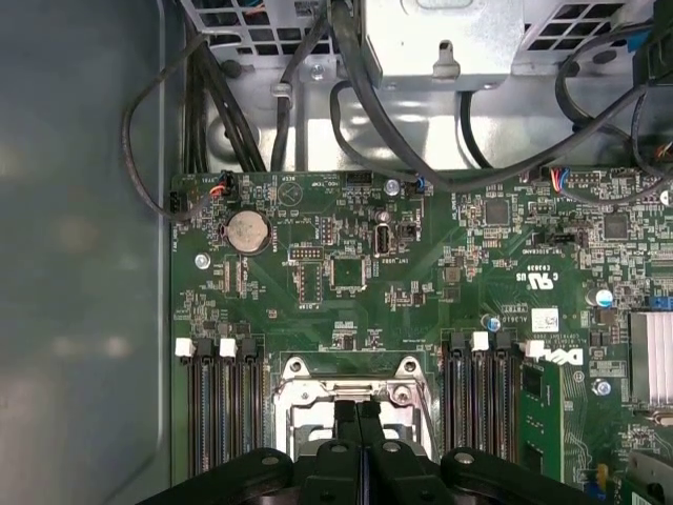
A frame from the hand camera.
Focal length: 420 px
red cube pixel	no red cube in this image
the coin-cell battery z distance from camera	20.2 cm
